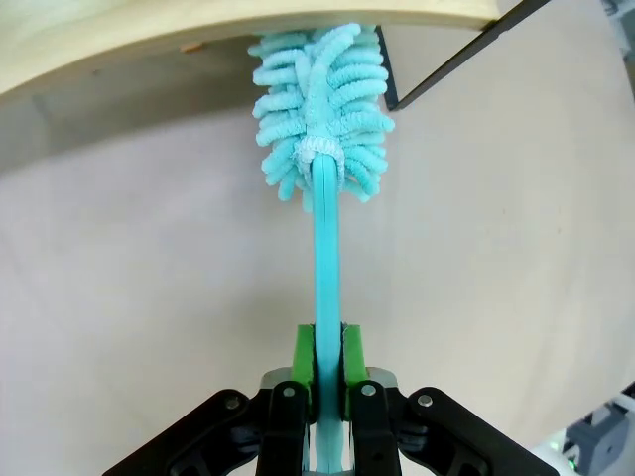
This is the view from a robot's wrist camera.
Checking the spot at pixel x=425, y=219 against the spot at pixel x=283, y=21, the one with less depth is the spot at pixel x=283, y=21.
The distance from the spot at pixel x=407, y=45 to the spot at pixel x=470, y=50 is 0.149 meters.
From the viewpoint of this photo, the spot at pixel x=470, y=50 is 0.160 meters away.
